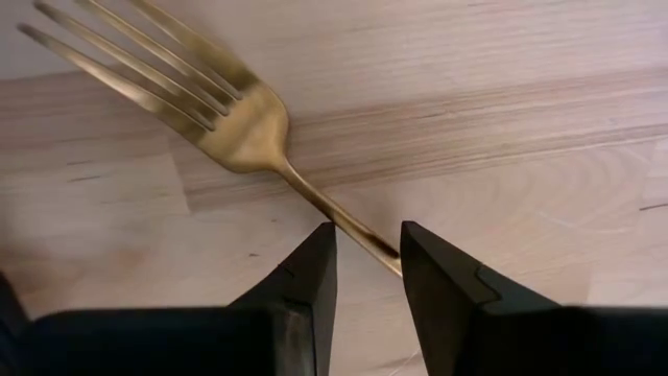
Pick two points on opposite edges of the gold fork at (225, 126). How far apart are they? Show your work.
Real size ~ 2.8 cm
Edges: (207, 154), (257, 78)
Apparent size = sqrt((257 - 207)**2 + (154 - 78)**2) = 91 px
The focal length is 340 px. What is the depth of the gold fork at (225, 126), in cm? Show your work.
Depth = focal length * real size / apparent size = 340 * 2.8 / 91 = 10.5 cm
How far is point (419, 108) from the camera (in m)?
0.11
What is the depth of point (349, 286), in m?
0.13
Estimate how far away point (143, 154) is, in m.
0.10
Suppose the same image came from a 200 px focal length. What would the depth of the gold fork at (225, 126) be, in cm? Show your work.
Depth = focal length * real size / apparent size = 200 * 2.8 / 91 = 6.2 cm
